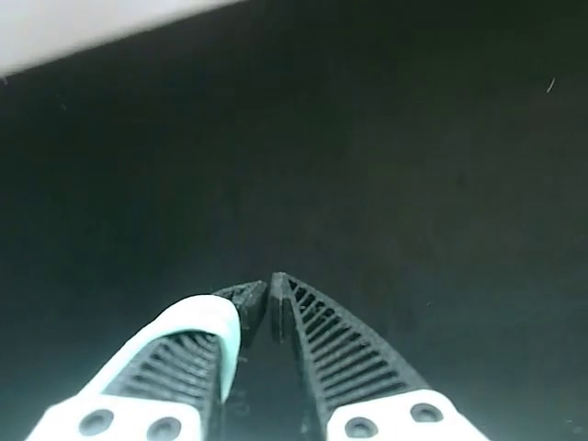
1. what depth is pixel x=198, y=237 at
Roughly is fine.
287 mm
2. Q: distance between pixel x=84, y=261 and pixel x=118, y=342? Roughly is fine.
63 mm
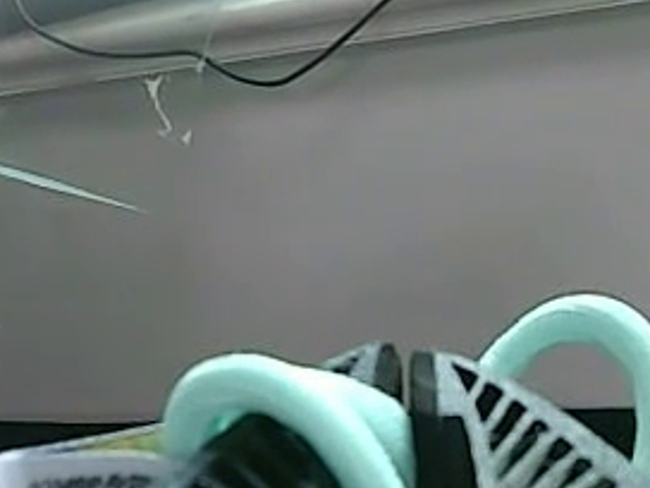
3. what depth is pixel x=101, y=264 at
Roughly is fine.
565 mm
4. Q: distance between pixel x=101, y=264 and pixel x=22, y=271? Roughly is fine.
53 mm
